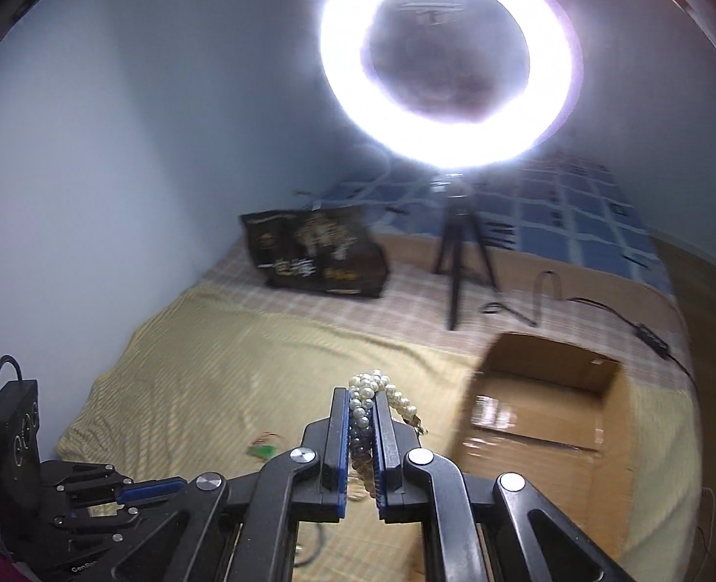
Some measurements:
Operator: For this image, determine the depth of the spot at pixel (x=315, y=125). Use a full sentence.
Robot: The spot at pixel (x=315, y=125) appears at a camera distance of 84.8cm.
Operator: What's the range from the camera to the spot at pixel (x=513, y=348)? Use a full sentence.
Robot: The z-distance from the camera to the spot at pixel (x=513, y=348) is 29.3cm.
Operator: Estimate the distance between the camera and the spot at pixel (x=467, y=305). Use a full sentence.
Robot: The spot at pixel (x=467, y=305) appears at a camera distance of 42.5cm.
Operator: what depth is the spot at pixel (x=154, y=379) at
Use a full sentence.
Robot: From the viewpoint of this photo, the spot at pixel (x=154, y=379) is 40.7cm away.
